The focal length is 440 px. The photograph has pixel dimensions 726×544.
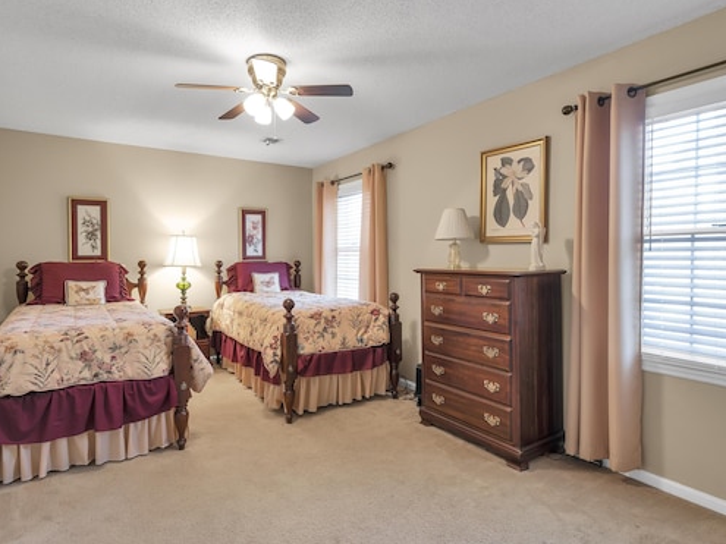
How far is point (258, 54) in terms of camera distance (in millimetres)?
2647

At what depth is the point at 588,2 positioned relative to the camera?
7.16 ft

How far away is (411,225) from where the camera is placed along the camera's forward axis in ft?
14.3

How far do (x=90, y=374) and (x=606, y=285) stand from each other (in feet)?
10.4

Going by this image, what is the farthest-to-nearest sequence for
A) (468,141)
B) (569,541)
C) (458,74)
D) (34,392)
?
(468,141), (458,74), (34,392), (569,541)

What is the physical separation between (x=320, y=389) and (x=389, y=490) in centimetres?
134

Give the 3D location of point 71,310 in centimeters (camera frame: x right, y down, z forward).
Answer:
(-251, 32, 372)

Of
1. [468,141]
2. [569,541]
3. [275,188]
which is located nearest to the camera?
[569,541]

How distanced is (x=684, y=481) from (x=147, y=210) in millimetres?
5233

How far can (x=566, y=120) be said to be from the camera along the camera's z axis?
2.97m

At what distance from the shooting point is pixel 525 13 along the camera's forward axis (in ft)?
7.48

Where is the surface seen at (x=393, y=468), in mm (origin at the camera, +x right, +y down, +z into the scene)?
(183, 1188, 2713)

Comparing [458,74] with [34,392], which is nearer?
[34,392]

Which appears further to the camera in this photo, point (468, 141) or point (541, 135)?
point (468, 141)

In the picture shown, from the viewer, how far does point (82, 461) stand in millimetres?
2656

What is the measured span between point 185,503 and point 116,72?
8.96 feet

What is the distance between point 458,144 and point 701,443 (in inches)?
104

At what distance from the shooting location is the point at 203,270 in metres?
5.36

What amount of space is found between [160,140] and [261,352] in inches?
104

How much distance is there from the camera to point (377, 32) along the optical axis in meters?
2.45

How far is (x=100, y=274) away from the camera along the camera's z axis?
4318mm

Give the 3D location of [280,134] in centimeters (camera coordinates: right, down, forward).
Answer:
(-84, -141, 442)
